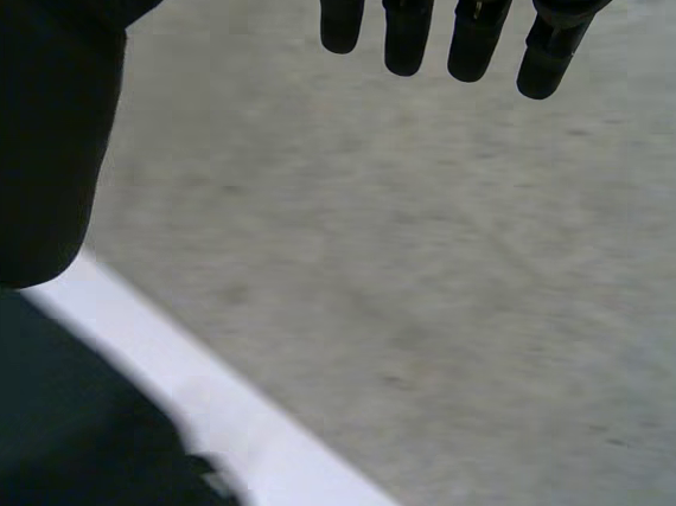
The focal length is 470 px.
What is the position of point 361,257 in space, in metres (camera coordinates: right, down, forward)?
(0.026, 0.005, 0.528)

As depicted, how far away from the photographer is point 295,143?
52.2cm

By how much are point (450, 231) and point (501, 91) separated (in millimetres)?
160

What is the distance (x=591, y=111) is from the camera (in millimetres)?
499

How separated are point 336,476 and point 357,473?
0.047 meters

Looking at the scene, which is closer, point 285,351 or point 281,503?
point 281,503

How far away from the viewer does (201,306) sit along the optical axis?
0.545 m

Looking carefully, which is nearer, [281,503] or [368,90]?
[281,503]

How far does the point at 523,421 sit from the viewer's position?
531 millimetres

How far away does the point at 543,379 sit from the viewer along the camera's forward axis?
526 mm

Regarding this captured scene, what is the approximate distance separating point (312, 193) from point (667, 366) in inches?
16.80

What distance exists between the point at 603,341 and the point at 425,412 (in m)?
0.208

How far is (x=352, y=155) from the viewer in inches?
20.44

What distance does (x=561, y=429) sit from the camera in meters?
0.529

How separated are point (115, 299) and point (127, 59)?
0.279m

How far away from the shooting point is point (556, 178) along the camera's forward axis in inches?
19.97

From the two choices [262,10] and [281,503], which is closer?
[281,503]

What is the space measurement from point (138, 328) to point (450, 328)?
1.116 feet

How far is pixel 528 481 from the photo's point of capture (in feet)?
1.760

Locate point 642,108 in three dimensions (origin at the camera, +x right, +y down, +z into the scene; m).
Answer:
(0.320, -0.153, 0.496)

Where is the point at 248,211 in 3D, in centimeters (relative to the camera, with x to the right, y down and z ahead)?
(-10.3, -4.8, 53.2)
